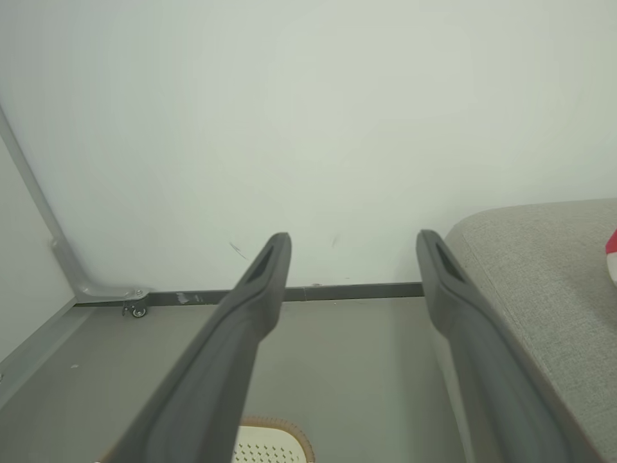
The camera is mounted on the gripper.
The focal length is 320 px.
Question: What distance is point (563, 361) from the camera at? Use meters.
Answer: 0.260 m

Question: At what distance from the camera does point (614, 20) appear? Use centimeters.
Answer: 52.1 cm

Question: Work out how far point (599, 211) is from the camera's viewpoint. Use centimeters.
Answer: 42.6 cm

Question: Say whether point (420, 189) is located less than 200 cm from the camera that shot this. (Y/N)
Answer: Y

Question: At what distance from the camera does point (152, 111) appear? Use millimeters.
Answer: 785 mm

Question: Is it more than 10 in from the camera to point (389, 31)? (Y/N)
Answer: Y

